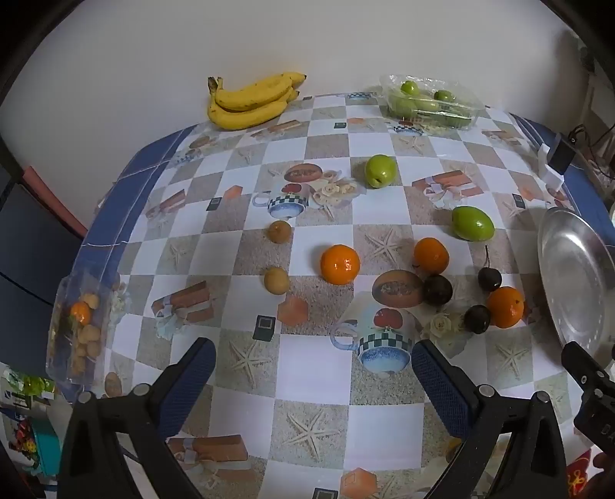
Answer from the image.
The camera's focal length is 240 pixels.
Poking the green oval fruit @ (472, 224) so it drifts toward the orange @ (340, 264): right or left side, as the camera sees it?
right

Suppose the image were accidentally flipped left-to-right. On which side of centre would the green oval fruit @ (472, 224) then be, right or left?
left

